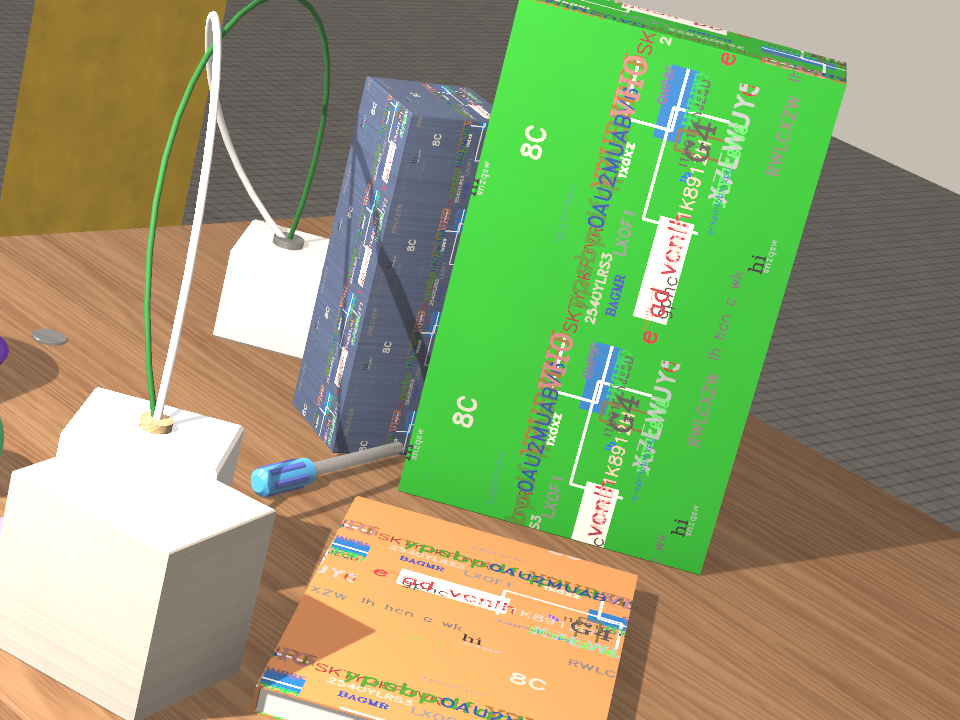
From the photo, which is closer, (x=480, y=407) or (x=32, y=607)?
(x=32, y=607)

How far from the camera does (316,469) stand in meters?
1.430

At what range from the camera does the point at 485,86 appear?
6.237m

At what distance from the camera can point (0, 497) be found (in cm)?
132.3

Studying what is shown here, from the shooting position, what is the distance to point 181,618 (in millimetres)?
1137

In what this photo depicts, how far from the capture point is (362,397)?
4.844 feet

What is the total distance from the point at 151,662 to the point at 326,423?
0.383 meters

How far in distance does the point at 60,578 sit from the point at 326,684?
0.140 m

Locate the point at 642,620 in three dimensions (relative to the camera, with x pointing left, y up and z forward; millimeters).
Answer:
(-91, -147, 1370)

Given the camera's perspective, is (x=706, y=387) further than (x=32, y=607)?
Yes

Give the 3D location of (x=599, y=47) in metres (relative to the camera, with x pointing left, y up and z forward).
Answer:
(-0.066, 0.173, 1.351)

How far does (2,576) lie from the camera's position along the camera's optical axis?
116.2 centimetres

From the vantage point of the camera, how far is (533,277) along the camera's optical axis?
1399 mm

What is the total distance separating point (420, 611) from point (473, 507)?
0.586 ft

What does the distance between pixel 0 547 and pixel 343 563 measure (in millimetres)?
218

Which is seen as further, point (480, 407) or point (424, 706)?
point (480, 407)

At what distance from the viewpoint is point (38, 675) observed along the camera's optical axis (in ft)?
3.801

